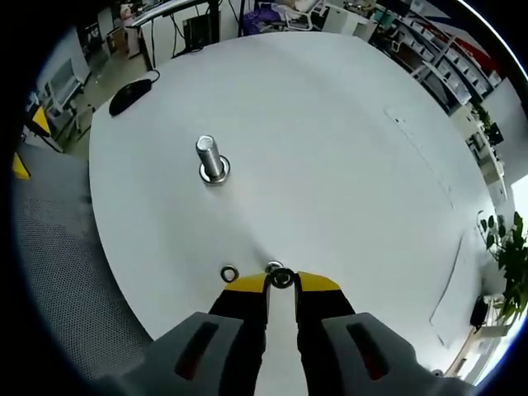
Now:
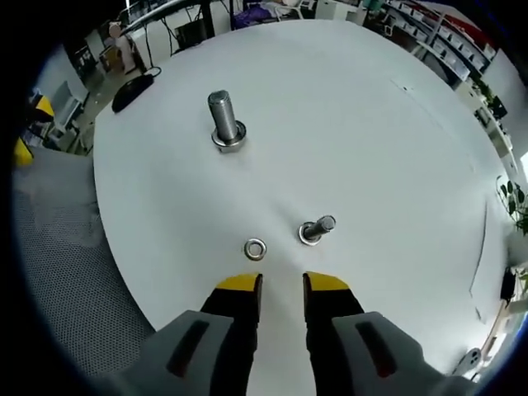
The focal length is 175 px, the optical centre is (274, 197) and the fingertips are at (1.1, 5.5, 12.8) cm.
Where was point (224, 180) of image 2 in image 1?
[208, 212]
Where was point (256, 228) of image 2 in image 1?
[231, 258]
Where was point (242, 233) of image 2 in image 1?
[219, 260]
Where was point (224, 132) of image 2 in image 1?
[211, 170]
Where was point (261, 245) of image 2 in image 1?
[235, 271]
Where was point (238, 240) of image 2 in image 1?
[217, 265]
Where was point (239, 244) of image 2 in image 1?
[217, 269]
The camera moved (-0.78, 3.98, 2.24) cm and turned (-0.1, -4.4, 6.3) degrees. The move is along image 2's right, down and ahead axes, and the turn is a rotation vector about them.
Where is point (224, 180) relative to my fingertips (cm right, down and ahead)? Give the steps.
In image 1: (208, 212)
Lens distortion: small
Without the rotation = (208, 212) rotated by (0.1, 4.4, -6.3) degrees = (225, 218)
Shift in y = 218 - 180 = 38 px
Pixels from centre = 218 - 197 = 21 px
Depth = (focal length * move down - pixels from centre * move ahead) / shift = (175 * 3.98 - 21 * 2.24) / 38 = (696.5 - 47.04) / 38 = 649.46 / 38 = 17.1 cm
Right of the camera ≈ -5.0 cm
Down from the camera ≈ -1.8 cm
From the fingertips = (right, down, depth) - fingertips = (-5.0, -1.8, 17.1) - (1.1, 5.5, 12.8) = (-6.1, -7.3, 4.3) cm
Between the fingers? no
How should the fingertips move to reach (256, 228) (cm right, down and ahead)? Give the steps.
In image 1: (231, 258)
Lens distortion: too large to triangulate
Estimated depth ≈ 15.1 cm
Right of the camera = (x - centre x) * depth / focal length = (256 - 274) * 15.1 / 175 = -1.6 cm
Down from the camera = (y - centre y) * depth / focal length = (228 - 197) * 15.1 / 175 = 2.7 cm
From the fingertips = (right, down, depth) - fingertips = (-1.6, 2.7, 15.1) - (1.1, 5.5, 12.8) = (-2.7, -2.8, 2.3) cm
Between the fingers? no
